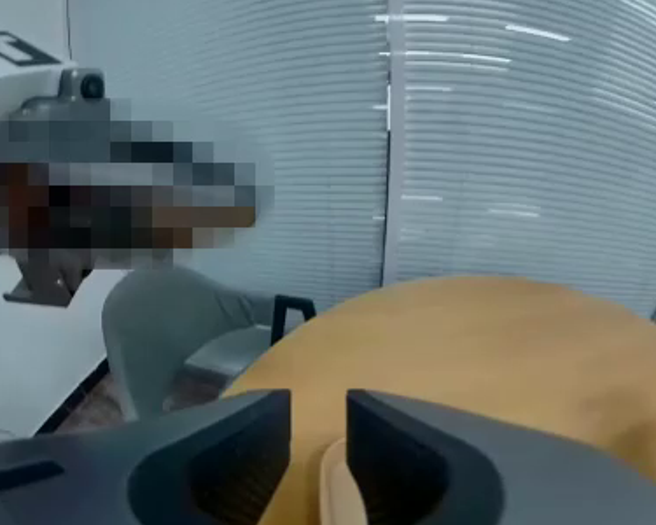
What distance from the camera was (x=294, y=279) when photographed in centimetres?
83.0

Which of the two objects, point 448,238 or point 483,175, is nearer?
point 483,175

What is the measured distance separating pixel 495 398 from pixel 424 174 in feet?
1.631

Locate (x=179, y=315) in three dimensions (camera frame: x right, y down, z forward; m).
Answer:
(-0.412, 0.151, 0.663)

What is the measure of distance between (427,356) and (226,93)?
0.738 meters

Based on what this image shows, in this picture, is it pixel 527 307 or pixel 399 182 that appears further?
pixel 399 182

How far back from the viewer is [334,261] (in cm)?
77.0

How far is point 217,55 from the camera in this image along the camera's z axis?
534mm

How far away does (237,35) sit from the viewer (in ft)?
1.654

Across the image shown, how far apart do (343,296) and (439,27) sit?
74.8 centimetres

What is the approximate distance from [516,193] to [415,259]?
0.315 m

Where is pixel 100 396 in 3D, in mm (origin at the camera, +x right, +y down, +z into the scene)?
(-1295, 789, 1119)

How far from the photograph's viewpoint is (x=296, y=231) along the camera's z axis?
29.38 inches

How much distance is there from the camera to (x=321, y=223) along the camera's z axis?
71.9 cm

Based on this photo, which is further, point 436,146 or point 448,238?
point 448,238

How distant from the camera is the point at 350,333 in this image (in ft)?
1.437

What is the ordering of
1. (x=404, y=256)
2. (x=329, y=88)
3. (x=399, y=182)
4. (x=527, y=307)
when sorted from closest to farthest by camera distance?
(x=527, y=307) < (x=329, y=88) < (x=399, y=182) < (x=404, y=256)

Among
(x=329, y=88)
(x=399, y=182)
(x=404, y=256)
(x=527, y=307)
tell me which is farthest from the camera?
(x=404, y=256)

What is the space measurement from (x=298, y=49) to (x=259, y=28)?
0.114 m

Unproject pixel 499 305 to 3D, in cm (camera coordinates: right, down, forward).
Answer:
(34.0, 8.5, 47.9)

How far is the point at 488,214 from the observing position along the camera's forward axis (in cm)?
62.2

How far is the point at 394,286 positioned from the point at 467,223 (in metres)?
0.282

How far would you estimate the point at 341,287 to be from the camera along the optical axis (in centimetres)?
80.9
